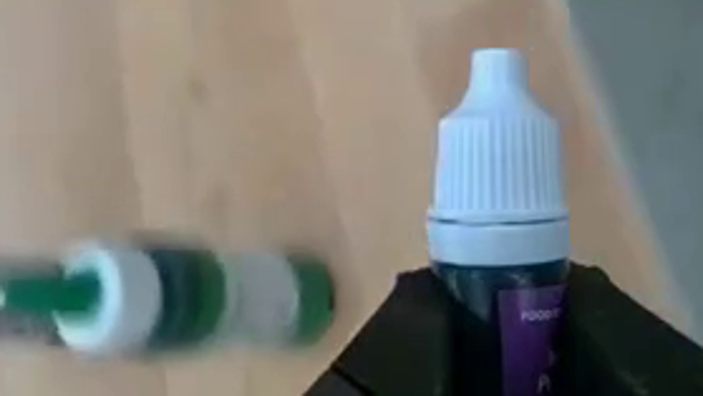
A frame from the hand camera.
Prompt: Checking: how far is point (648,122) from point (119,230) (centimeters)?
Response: roughly 22.2 cm

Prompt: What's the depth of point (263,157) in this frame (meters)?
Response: roughly 0.316 m

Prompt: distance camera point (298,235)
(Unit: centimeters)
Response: roughly 30.3 cm

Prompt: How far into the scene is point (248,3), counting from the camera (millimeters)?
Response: roughly 329 mm

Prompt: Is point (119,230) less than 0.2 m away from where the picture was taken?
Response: no

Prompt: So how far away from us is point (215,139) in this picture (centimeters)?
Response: roughly 33.1 cm

